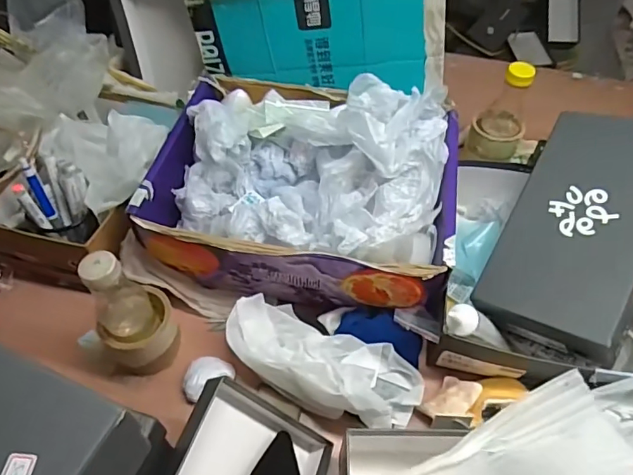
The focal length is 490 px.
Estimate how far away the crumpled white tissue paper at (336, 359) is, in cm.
59.5
